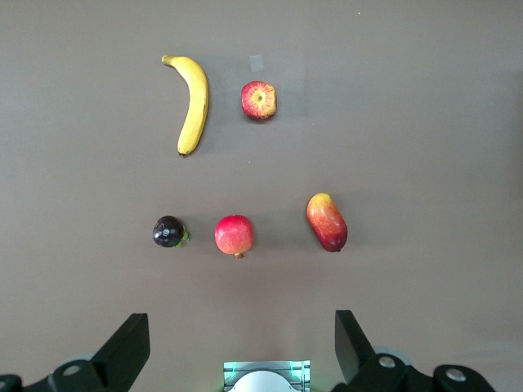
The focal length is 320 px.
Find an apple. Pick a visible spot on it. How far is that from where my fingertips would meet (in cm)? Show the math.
Where the fingertips would meet: at (244, 319), depth ~ 16.4 cm
Apple: at (258, 94), depth ~ 56.8 cm
Ahead = object depth - fingertip depth = 56.8 - 16.4 = 40.4 cm
Right of the fingertips ~ 0.1 cm
Down from the fingertips ~ -25.1 cm
Distance = sqrt(ahead**2 + right**2 + down**2) = sqrt(40.4**2 + 0.1**2 + (-25.1)**2) = 47.6 cm
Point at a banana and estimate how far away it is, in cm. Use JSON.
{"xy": [189, 69], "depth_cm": 58.7}
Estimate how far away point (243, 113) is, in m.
0.626
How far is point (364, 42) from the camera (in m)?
0.604
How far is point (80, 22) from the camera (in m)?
0.597
